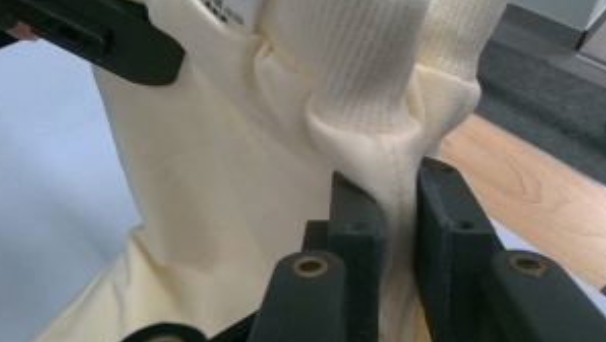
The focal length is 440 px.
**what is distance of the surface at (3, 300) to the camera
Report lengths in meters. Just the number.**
0.283

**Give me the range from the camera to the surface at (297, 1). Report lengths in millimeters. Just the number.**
81

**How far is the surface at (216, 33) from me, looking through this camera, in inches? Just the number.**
3.8

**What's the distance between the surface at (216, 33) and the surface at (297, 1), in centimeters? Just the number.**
2.3

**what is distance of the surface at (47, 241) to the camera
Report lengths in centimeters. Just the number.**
30.7

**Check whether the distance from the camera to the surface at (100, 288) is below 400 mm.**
Yes

